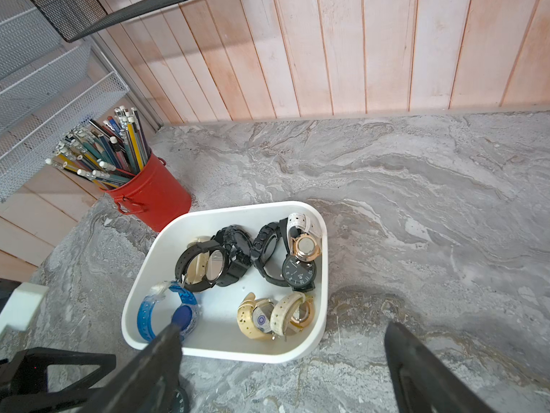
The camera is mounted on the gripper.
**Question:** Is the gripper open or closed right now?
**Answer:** It is open.

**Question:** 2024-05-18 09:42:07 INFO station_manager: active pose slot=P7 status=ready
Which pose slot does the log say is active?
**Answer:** The log says the active pose slot is P7.

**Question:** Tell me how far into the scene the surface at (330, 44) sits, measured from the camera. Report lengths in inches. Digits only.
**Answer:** 16.3

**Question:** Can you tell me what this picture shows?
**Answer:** A white tray of assorted wristwatches sits on a grey marbled counter beside a red bucket full of pencils, with parts of a gripper in the foreground.

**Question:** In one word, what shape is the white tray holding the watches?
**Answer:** Rectangular

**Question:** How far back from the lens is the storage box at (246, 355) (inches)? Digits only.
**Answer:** 8.8

